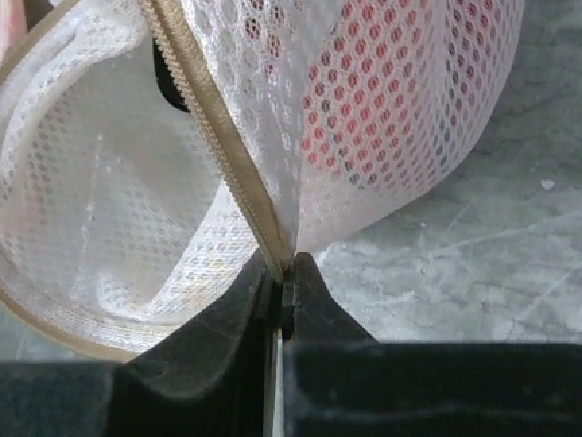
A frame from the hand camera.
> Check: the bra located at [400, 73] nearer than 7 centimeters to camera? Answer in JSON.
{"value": false}
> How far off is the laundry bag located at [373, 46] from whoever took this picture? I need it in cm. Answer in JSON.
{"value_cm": 13.4}
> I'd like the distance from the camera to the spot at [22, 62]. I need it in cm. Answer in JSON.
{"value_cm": 19.4}
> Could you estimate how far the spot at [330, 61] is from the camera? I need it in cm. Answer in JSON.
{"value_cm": 12.9}
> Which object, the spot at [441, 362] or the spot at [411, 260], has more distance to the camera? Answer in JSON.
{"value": "spot at [411, 260]"}
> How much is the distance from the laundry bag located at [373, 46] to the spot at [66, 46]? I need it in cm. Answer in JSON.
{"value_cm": 10.8}
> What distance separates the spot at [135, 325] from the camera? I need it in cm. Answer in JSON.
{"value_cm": 19.8}
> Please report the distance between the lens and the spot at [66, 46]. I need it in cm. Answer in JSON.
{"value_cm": 18.8}
